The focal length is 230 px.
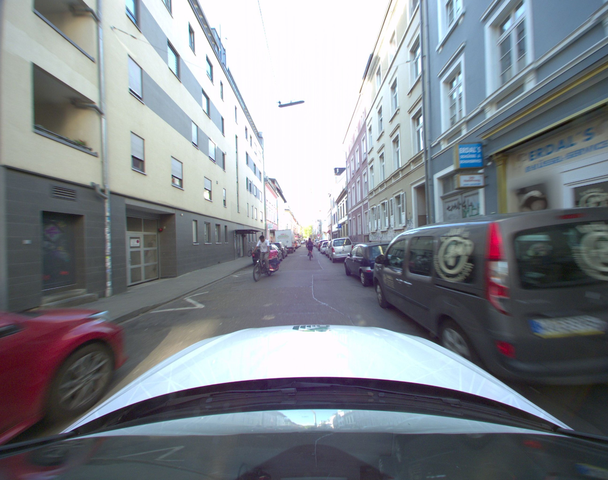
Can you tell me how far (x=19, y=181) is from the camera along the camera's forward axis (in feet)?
16.8

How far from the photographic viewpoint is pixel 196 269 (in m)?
13.1

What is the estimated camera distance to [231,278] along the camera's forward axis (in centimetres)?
1064

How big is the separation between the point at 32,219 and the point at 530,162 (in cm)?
1199

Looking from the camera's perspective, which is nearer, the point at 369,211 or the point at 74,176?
the point at 74,176

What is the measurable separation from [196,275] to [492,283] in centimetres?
1204

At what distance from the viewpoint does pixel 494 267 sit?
2089 millimetres

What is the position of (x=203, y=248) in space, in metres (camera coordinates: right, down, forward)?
(-6.47, 0.59, 14.02)

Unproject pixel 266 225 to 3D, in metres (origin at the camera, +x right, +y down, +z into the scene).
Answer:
(-6.46, -2.07, 35.42)

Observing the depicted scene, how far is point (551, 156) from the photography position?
16.7 feet

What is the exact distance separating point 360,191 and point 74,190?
20.7 metres

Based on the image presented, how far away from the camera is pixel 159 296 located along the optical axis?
23.5 ft

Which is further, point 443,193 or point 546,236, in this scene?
point 443,193

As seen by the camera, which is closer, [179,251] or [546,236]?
[546,236]

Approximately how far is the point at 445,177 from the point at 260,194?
26.1m

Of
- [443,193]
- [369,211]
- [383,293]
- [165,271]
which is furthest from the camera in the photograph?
[369,211]

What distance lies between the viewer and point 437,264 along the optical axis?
2.80m

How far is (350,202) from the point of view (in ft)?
97.5

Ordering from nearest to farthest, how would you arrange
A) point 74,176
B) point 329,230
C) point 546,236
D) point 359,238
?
point 546,236, point 74,176, point 359,238, point 329,230

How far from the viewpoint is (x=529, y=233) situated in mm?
2103

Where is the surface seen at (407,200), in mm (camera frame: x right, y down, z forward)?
(5266, -2028, 12113)

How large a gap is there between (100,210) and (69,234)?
1035 millimetres

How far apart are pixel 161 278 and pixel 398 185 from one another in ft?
44.4
